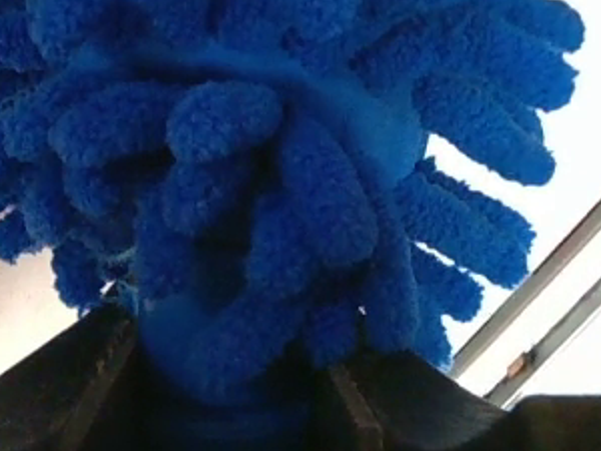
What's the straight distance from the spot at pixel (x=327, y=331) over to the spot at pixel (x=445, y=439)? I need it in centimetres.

about 3.6 cm

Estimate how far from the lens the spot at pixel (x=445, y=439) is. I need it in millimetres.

about 69 mm

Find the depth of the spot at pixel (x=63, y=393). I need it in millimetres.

about 84 mm

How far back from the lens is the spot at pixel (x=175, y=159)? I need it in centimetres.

about 9.7 cm

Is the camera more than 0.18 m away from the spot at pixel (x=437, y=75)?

no

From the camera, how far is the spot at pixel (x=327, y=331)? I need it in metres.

about 0.104 m

